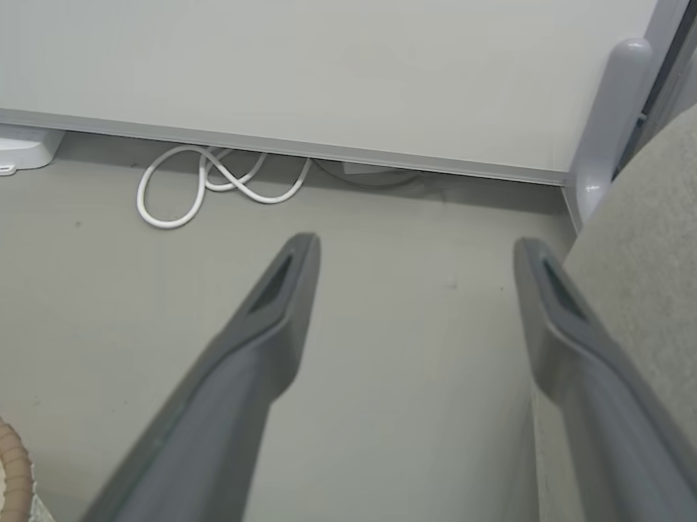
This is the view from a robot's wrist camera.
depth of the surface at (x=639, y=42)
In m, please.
about 0.424 meters
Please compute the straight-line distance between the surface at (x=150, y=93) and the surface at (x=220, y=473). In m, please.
about 0.581 meters
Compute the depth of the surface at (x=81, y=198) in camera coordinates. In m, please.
about 0.634 meters
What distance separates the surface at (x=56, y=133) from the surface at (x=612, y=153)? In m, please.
about 0.705 meters
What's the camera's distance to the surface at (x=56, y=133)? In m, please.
about 0.696 meters
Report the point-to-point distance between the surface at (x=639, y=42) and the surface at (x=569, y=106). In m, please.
about 0.089 meters
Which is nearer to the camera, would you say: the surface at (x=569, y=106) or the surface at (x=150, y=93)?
the surface at (x=569, y=106)
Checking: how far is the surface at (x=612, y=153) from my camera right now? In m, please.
about 0.507 meters
